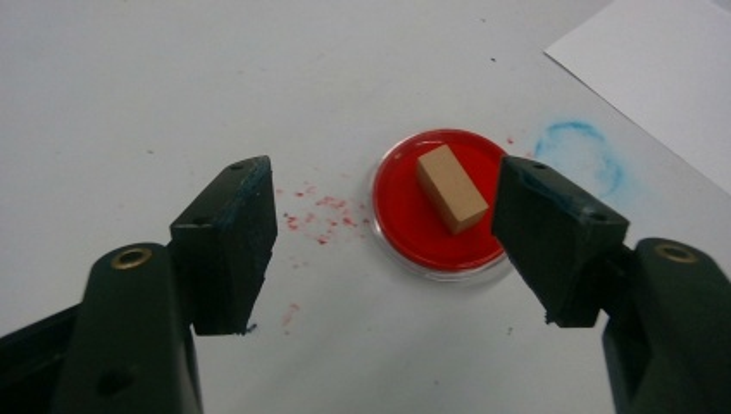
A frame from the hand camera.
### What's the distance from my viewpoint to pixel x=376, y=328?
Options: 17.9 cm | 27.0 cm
17.9 cm

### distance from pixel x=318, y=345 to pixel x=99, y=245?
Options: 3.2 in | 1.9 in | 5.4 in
5.4 in

